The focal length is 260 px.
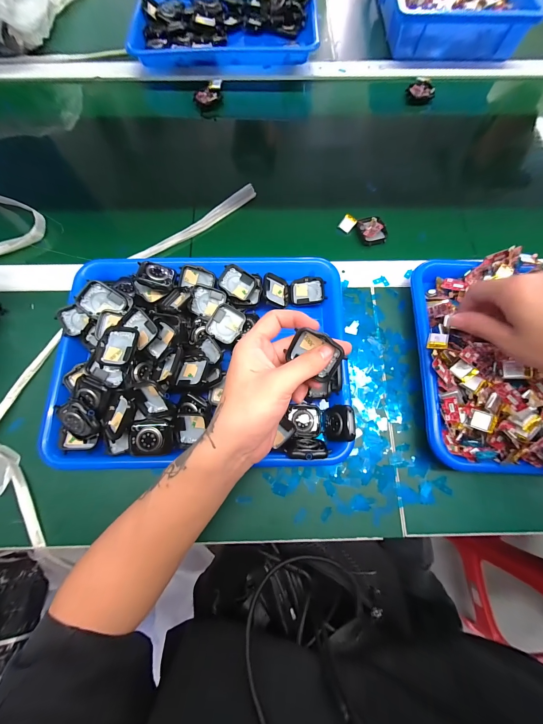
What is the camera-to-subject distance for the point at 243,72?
1.523 feet

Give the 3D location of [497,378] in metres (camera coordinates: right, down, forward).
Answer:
(0.236, 0.017, 0.274)

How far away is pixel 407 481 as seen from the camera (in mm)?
296

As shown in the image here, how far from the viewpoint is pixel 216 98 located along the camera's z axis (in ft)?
1.488

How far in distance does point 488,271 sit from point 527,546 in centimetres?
108.2

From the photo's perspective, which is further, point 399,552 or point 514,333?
point 399,552

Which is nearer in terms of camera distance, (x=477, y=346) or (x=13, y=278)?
(x=477, y=346)

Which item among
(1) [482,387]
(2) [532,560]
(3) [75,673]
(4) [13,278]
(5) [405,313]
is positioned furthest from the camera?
(2) [532,560]

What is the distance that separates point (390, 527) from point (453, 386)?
168 millimetres

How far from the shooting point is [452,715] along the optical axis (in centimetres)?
20.0

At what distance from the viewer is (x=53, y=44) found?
503 millimetres

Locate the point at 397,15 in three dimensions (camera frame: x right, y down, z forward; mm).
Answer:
(214, -588, 446)

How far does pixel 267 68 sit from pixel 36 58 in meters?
0.436

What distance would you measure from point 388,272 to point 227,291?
225mm

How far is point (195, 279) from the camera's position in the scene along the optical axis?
0.339 meters

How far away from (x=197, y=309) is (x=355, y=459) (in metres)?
0.260

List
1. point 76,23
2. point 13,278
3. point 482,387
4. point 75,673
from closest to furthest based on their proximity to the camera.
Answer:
point 75,673 < point 482,387 < point 13,278 < point 76,23

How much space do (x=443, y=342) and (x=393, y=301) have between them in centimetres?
9.1

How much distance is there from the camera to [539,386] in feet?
0.846

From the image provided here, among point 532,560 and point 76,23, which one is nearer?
point 76,23

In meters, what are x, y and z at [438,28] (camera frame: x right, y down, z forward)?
(0.284, -0.568, 0.447)

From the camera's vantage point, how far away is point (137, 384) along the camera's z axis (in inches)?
10.76

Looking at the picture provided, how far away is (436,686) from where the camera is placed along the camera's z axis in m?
0.214
